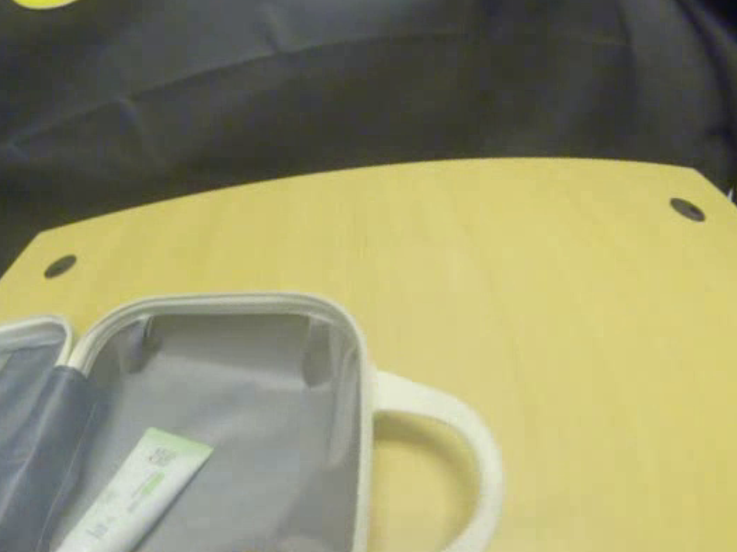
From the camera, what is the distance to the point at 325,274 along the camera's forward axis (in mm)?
424

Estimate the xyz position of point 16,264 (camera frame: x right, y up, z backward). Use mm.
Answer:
(-548, 46, -555)

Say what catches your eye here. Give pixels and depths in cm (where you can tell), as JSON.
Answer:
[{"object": "white-and-green tube", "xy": [127, 506], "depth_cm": 21.0}, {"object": "wooden table", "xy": [595, 319]}]

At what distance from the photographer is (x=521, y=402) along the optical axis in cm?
29.4

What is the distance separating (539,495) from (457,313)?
0.175m

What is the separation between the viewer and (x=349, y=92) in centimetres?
64.7

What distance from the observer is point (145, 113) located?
0.635 meters

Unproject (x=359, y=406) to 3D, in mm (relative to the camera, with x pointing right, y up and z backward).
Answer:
(-3, -78, -234)

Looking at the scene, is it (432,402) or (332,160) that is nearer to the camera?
(432,402)

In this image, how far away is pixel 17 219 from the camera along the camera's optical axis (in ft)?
2.326

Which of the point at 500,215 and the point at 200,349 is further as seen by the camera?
the point at 500,215

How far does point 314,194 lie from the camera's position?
1.851 ft

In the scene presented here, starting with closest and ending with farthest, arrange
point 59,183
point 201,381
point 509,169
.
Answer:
1. point 201,381
2. point 509,169
3. point 59,183

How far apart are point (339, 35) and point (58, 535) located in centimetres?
74.1

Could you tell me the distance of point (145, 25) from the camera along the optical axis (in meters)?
0.549

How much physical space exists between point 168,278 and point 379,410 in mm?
303

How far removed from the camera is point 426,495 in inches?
9.56

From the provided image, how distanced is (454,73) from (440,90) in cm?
4.2
